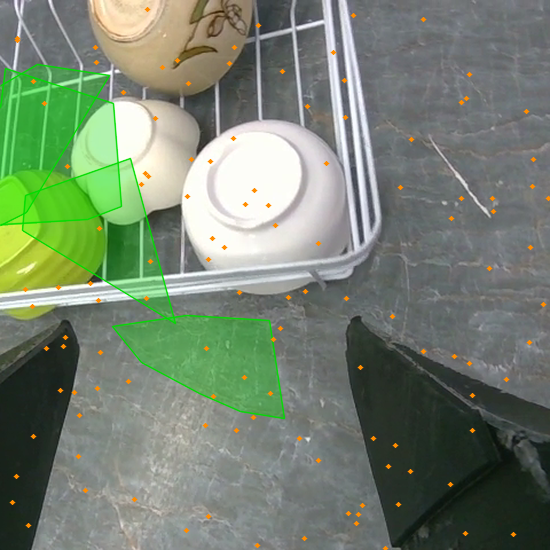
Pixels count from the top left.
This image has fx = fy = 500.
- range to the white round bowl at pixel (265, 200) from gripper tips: 6 in
